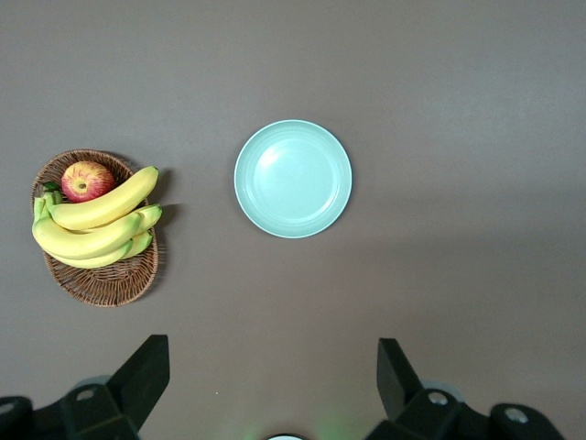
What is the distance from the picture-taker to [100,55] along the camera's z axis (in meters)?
0.590

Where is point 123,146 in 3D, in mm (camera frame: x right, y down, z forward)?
(-302, -136, 617)

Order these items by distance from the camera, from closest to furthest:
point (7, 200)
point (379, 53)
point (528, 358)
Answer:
point (379, 53) → point (7, 200) → point (528, 358)

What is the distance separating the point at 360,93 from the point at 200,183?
1.042 feet

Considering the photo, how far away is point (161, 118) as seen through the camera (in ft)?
1.994

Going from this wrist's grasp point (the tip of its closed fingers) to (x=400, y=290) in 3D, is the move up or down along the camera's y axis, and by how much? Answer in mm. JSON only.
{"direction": "down", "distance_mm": 60}

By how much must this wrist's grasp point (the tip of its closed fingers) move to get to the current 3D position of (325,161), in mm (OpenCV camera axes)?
(62, -169, 449)

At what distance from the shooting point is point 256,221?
0.617 meters

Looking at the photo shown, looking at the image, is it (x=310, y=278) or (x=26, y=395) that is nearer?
(x=310, y=278)

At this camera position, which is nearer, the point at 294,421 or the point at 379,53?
the point at 379,53

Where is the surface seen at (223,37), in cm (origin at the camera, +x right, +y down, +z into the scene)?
(-11.9, -30.9, 58.4)

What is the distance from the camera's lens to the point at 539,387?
0.688m

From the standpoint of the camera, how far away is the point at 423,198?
2.059 ft

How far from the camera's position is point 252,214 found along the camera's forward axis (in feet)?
2.024

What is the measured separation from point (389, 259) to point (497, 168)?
24.7 cm

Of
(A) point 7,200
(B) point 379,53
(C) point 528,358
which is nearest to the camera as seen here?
(B) point 379,53

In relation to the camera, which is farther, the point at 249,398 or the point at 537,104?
the point at 249,398

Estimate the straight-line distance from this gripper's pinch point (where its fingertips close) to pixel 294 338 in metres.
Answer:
0.536

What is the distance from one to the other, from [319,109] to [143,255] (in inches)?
15.92

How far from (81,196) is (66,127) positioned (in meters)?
0.146

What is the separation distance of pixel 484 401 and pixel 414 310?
0.800 ft

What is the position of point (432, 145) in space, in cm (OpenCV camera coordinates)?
(23.6, -13.6, 61.1)

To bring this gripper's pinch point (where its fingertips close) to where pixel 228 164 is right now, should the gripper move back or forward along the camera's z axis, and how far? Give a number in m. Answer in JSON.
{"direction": "forward", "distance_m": 0.457}

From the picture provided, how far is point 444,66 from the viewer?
58.9 centimetres

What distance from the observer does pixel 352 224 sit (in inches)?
25.07

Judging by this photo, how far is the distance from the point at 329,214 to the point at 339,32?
0.302 meters

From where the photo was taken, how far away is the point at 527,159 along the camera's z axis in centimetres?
61.5
